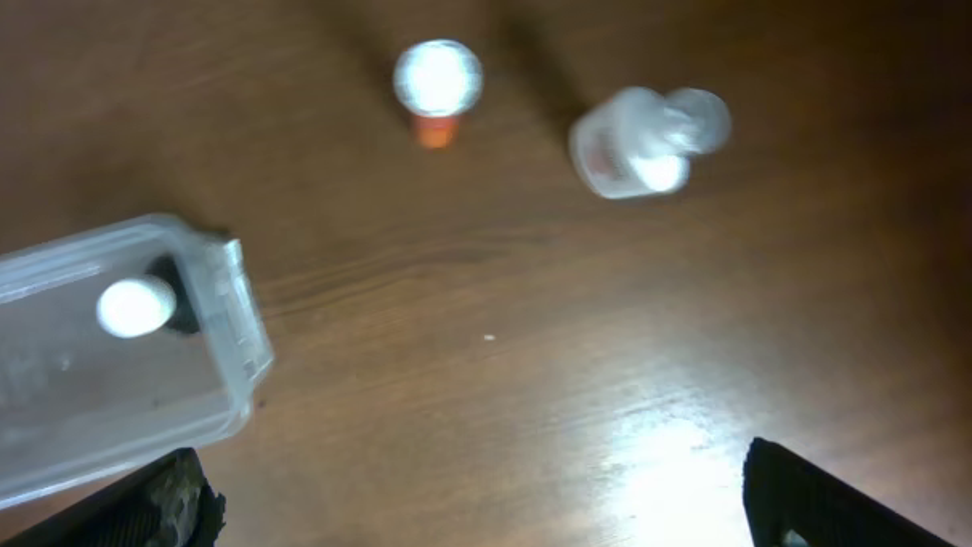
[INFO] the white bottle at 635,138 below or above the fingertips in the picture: above
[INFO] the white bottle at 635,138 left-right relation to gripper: right
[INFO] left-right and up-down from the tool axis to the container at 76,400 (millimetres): left by 288 / down by 169
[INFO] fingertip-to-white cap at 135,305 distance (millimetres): 244
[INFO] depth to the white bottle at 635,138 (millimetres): 288
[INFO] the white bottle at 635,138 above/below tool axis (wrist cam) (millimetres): up by 27
